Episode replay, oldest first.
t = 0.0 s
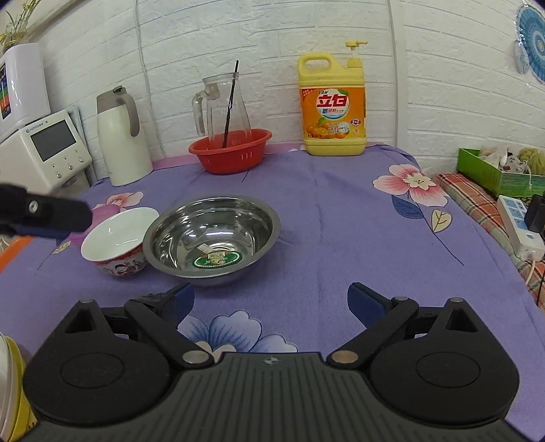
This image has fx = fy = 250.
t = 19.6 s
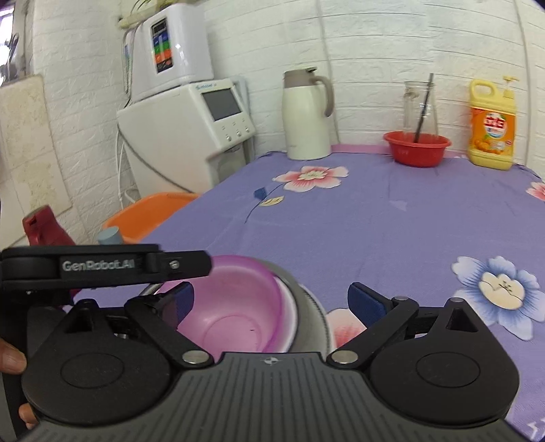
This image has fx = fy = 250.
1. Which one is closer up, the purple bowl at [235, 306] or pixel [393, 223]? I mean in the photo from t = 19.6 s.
The purple bowl at [235, 306]
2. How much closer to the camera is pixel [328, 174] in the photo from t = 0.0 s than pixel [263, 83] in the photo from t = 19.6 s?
0.304m
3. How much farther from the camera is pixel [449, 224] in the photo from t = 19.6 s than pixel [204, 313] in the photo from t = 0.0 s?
0.089m
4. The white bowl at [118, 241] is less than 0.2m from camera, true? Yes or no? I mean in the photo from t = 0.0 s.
No
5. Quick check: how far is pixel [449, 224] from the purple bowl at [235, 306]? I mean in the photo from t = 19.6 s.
0.321m
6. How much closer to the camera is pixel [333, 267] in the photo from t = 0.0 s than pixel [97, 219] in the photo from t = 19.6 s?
0.568m
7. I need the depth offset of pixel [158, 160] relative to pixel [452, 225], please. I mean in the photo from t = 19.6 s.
0.479m
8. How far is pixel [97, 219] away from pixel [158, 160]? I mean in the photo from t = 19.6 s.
0.360m
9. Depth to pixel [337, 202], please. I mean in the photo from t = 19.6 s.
0.422m
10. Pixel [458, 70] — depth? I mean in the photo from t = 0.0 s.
0.473m
